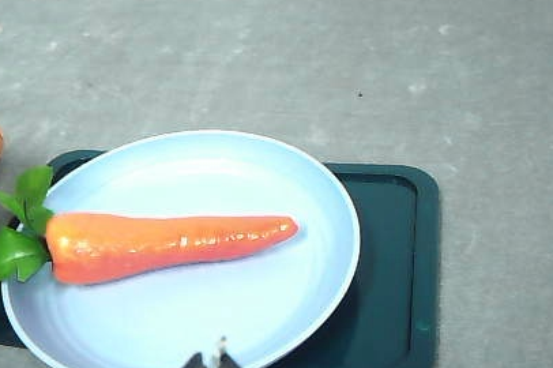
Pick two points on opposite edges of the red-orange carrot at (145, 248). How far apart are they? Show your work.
True size: about 12.1 cm
Endpoints: (48, 248), (269, 248)
Size in pixels = 269 - 48 = 221 px
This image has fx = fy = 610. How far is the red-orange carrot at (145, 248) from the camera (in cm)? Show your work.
Distance = focal length * true size / size in pixels = 610 * 12.1 / 221 = 33.4 cm
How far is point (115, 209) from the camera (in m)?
0.393
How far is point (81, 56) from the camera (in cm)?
55.6
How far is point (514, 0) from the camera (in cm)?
51.6
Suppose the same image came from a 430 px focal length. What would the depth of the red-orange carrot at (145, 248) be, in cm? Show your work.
Distance = focal length * true size / size in pixels = 430 * 12.1 / 221 = 23.5 cm
